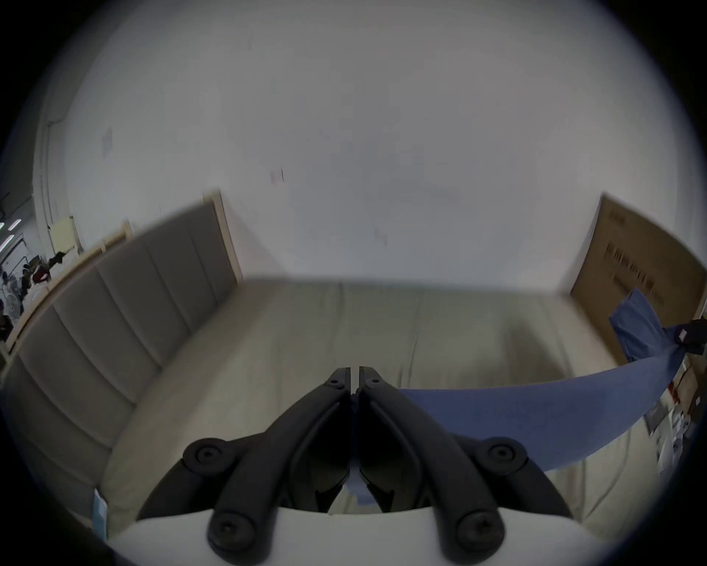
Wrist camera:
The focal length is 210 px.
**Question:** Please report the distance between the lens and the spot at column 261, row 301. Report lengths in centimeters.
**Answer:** 63.6 centimeters

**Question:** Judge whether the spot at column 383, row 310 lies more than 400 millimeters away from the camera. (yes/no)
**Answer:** yes

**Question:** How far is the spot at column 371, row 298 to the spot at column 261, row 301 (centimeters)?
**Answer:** 35.0 centimeters

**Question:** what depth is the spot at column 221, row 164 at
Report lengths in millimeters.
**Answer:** 571 millimeters

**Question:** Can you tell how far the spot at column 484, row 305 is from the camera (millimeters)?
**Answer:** 574 millimeters

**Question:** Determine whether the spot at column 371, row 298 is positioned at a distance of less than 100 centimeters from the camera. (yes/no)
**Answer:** yes

